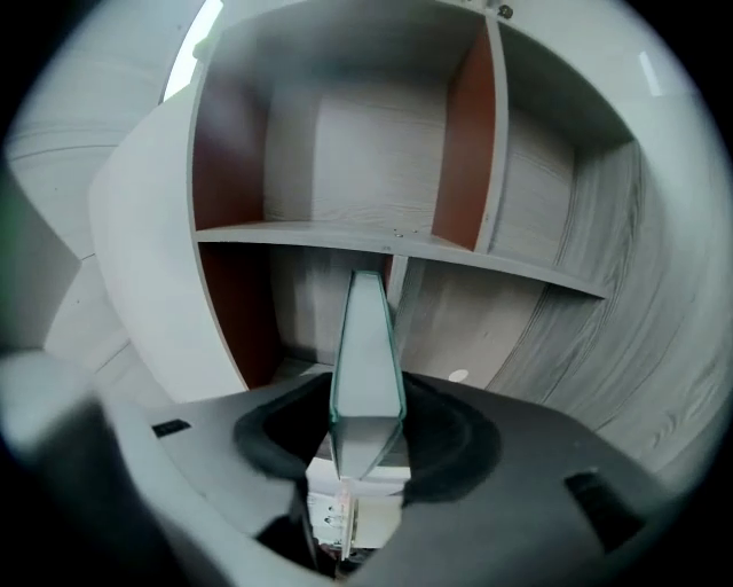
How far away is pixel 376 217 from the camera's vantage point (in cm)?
23.4

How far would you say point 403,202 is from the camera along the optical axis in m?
0.222

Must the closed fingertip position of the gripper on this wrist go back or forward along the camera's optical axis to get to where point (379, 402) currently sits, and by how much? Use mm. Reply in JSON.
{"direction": "back", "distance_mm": 29}

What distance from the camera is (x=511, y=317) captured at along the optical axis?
291 millimetres

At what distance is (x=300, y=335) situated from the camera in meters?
0.351

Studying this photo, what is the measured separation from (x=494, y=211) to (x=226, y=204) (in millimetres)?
281

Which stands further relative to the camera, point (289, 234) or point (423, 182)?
point (423, 182)

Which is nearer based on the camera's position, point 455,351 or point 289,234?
point 289,234

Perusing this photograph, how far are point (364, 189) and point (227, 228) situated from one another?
178 millimetres

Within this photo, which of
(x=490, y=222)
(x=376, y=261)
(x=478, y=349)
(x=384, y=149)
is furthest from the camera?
(x=478, y=349)

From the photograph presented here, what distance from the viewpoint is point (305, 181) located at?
218 millimetres

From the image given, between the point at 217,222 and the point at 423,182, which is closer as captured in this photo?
the point at 217,222

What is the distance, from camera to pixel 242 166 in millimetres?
170

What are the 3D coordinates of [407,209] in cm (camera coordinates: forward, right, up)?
(22.6, 5.7, 11.4)

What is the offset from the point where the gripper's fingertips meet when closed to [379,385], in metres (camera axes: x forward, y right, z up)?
(-0.020, 0.014, 0.002)

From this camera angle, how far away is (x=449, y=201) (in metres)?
0.175

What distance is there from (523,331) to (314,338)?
463mm

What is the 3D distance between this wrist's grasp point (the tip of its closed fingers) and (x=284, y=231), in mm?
123

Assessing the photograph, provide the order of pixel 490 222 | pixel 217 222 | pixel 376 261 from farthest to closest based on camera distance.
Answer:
pixel 376 261, pixel 217 222, pixel 490 222

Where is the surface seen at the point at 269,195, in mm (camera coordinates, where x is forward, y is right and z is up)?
(228, -150, 148)

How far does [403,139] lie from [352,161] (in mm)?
76

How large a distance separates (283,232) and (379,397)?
0.139 m

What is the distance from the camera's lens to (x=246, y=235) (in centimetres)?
13.4

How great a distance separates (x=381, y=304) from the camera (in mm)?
131

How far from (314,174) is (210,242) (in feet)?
0.535

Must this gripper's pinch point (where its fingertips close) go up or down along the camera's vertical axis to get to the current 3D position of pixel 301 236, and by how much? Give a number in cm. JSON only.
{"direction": "up", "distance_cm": 9.7}

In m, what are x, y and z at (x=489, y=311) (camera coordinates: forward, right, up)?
(0.290, 0.236, -0.040)
